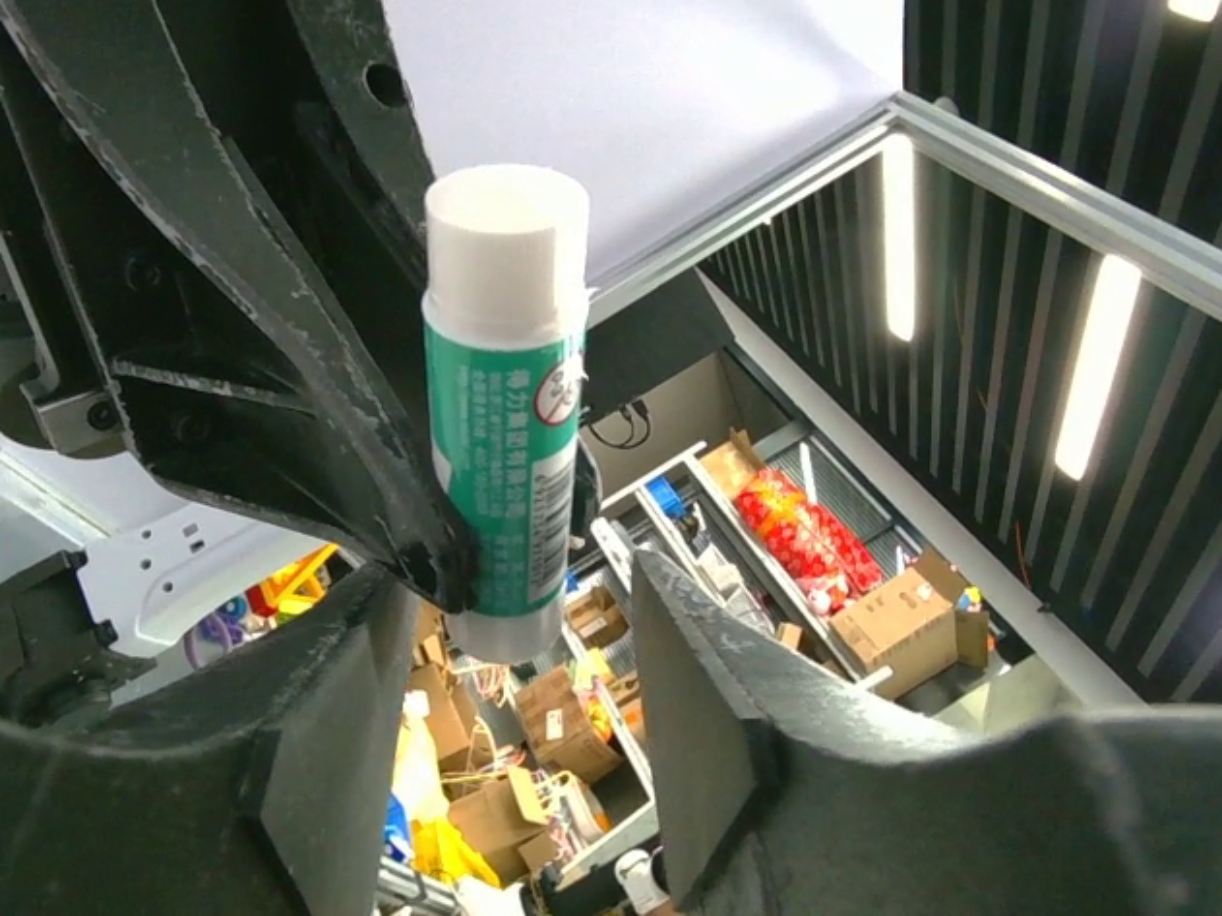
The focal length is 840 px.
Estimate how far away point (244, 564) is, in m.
0.467
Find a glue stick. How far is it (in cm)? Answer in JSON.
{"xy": [506, 210], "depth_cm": 8.8}
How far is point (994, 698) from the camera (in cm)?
376.4
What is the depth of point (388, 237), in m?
0.135
